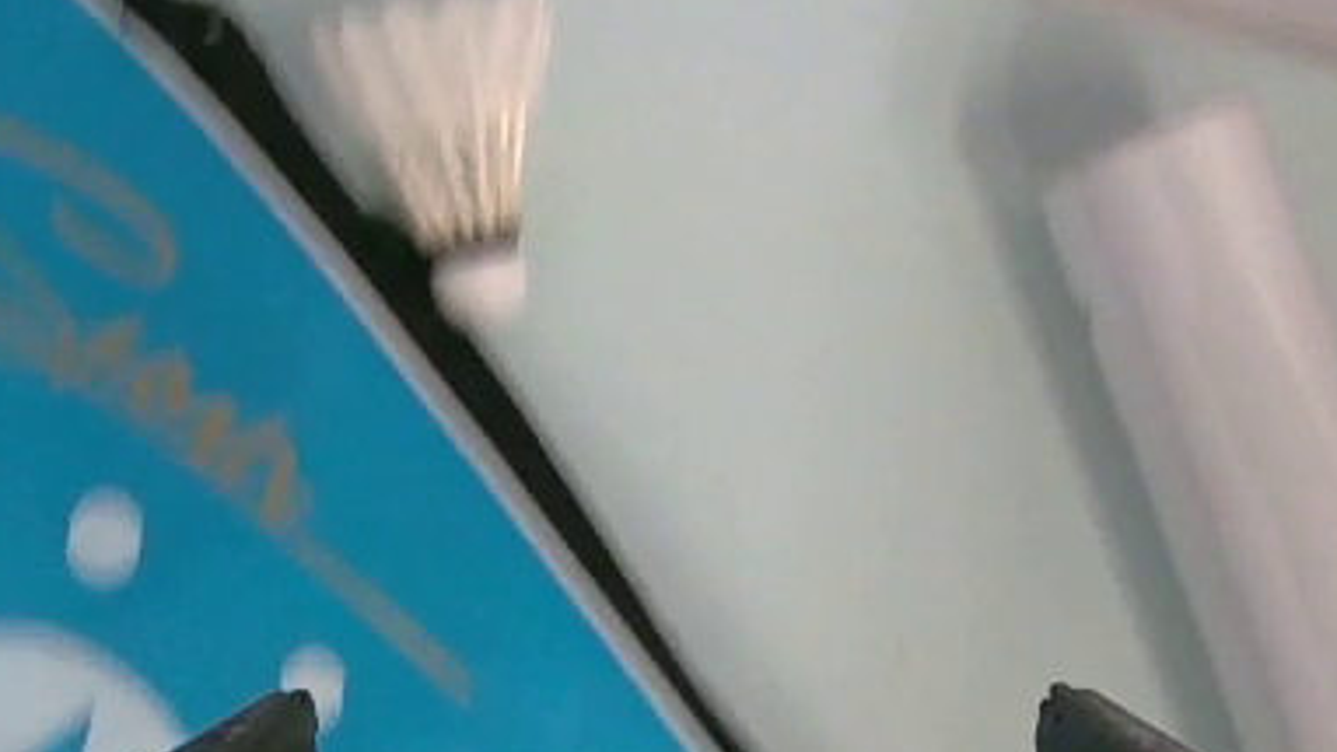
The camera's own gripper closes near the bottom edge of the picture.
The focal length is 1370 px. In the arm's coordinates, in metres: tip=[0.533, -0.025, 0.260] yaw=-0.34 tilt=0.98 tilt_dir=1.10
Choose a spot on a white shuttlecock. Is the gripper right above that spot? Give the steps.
White shuttlecock: pixel (442, 78)
Going straight down, the gripper lands at: (532, 694)
Offset right in the picture ≈ -0.025 m
Offset up in the picture ≈ 0.155 m
Picture right, in the arm's axes = (cos(yaw), sin(yaw)) = (cos(-0.34), sin(-0.34)) = (0.943, -0.333)
Picture up, in the arm's axes = (-sin(yaw), cos(yaw)) = (0.333, 0.943)
Move = offset right × picture right + offset up × picture up = -0.025 × (0.943, -0.333) + 0.155 × (0.333, 0.943) = (0.028, 0.154) m
Goal = tip + move = (0.533, -0.025) + (0.028, 0.154) = (0.561, 0.129) m
Distance to move = √(0.028² + 0.154²) = 0.157 m
Lined up (within 0.02 m)? 0.157 ≥ 0.02, so no
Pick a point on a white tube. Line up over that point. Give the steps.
White tube: pixel (1188, 271)
Going straight down, the gripper lands at: (532, 694)
Offset right in the picture ≈ 0.173 m
Offset up in the picture ≈ 0.112 m
Picture right, in the arm's axes = (cos(yaw), sin(yaw)) = (cos(-0.34), sin(-0.34)) = (0.943, -0.333)
Picture up, in the arm's axes = (-sin(yaw), cos(yaw)) = (0.333, 0.943)
Move = offset right × picture right + offset up × picture up = 0.173 × (0.943, -0.333) + 0.112 × (0.333, 0.943) = (0.200, 0.048) m
Goal = tip + move = (0.533, -0.025) + (0.200, 0.048) = (0.733, 0.023) m
Distance to move = √(0.200² + 0.048²) = 0.206 m
Already lined up (within 0.02 m)? 0.206 ≥ 0.02, so no
